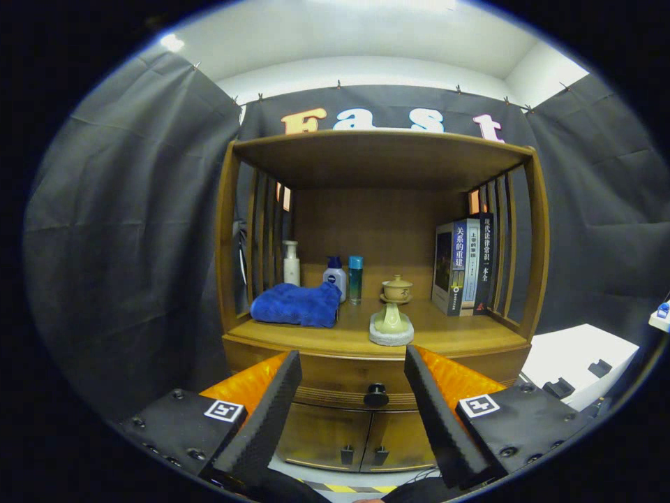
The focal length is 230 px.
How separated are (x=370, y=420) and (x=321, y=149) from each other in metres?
0.585

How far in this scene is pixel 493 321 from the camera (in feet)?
1.305

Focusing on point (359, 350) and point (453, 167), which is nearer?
point (359, 350)

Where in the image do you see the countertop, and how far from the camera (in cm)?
(458,334), 36.1 cm

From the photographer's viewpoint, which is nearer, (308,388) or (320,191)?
(308,388)

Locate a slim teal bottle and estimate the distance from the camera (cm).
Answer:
(355,277), 61.6 cm

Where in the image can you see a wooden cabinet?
(382, 244)

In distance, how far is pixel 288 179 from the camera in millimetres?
592

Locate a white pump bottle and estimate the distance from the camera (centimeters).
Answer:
[292,265], 62.9 centimeters

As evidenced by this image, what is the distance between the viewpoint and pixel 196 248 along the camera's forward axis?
0.963 meters

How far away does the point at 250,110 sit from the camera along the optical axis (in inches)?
46.16

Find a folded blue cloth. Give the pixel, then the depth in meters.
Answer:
[296,306], 0.424 meters

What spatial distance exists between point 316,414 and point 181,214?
3.359ft

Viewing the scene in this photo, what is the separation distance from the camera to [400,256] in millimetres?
678

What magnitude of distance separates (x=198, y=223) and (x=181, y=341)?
64.2 centimetres

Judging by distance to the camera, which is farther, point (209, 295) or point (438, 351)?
point (209, 295)

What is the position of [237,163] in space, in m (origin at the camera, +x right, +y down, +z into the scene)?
(-0.191, -0.197, 0.385)

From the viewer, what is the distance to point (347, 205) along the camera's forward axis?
700 mm

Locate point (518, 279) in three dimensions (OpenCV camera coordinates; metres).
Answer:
(0.902, 0.147, 0.858)

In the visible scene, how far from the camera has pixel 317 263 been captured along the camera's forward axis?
72.2 cm

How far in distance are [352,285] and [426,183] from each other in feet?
1.277

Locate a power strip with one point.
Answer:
[664, 314]

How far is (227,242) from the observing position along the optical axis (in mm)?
382
